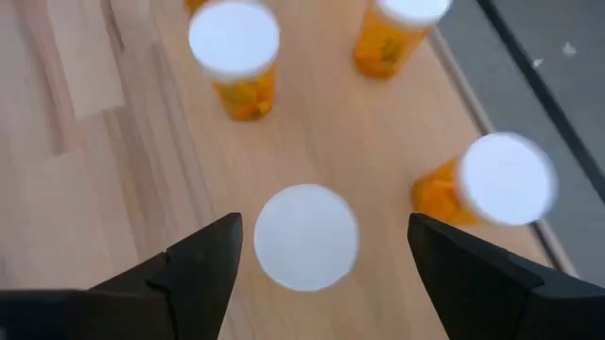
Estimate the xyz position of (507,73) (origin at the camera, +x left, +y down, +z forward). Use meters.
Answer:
(-0.882, -0.422, 1.298)

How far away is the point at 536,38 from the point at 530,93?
0.914 feet

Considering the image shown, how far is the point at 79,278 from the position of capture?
0.224 m

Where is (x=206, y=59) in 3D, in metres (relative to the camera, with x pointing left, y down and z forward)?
(0.047, -0.056, 0.151)

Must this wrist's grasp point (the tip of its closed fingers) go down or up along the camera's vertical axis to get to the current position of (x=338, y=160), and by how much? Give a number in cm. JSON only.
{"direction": "up", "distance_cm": 2.7}

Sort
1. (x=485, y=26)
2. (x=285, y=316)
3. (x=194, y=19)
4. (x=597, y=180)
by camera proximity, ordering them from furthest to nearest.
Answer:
(x=485, y=26) → (x=597, y=180) → (x=285, y=316) → (x=194, y=19)

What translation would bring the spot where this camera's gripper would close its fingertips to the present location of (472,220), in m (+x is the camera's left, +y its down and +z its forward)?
(-0.080, 0.007, 0.052)

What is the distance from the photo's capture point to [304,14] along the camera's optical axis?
0.796 ft

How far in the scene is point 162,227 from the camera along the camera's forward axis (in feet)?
0.775

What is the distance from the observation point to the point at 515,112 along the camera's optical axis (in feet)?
4.122

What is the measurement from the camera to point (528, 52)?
4.365ft

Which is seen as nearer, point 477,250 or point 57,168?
point 477,250

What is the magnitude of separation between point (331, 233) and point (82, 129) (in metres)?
0.234

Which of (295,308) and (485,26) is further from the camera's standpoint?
(485,26)

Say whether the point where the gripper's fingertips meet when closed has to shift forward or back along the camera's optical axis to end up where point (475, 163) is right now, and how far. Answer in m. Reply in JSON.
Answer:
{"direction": "forward", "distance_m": 0.041}

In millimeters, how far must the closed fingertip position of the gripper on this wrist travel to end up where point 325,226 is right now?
27

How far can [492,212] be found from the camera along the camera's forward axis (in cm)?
14.3

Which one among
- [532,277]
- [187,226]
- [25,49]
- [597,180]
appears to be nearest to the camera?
[532,277]

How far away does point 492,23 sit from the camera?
1362 millimetres

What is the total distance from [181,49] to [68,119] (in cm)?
11.8

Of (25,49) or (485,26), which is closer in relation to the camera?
(25,49)

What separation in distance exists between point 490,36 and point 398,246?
4.986ft

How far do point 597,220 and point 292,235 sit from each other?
157.8 cm

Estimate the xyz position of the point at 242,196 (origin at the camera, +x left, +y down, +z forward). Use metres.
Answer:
(0.038, 0.016, 0.204)

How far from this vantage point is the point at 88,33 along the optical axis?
0.897ft

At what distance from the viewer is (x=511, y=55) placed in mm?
1321

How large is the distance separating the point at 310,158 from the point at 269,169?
29mm
